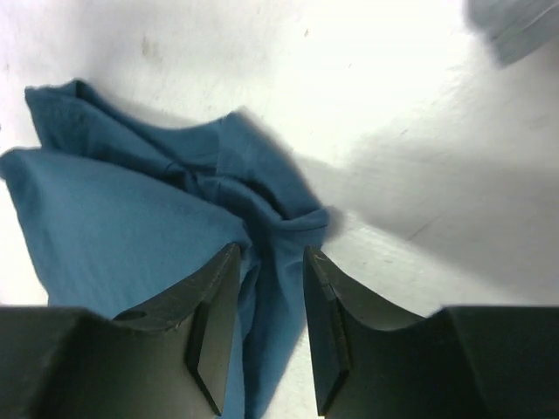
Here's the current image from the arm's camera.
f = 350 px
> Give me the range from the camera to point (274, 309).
Approximately 20.4 cm.
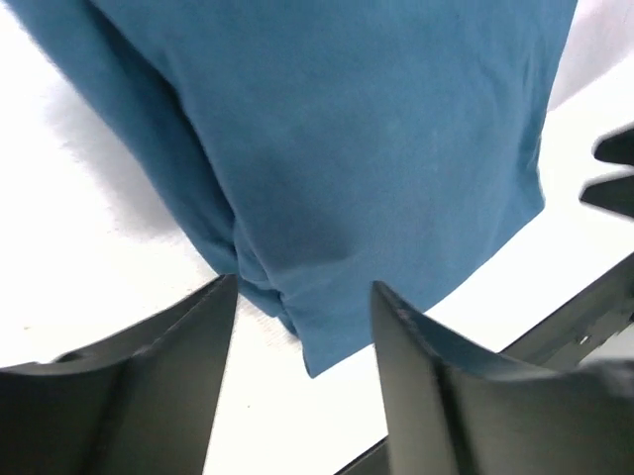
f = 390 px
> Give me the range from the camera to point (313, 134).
Approximately 14.1 cm.
